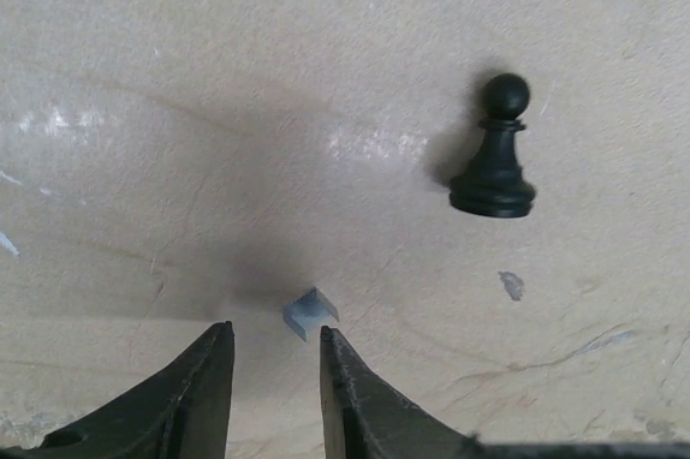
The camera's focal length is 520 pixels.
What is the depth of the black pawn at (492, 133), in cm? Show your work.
Real span ≈ 3.3 cm
Edges: (492, 78), (492, 216)
Apparent span = 216 − 78 = 138 px
Distance = focal length × real span / apparent span = 520 × 3.3 / 138 = 12.4 cm
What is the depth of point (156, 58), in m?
0.114
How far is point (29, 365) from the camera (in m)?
0.158
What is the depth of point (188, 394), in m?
0.092
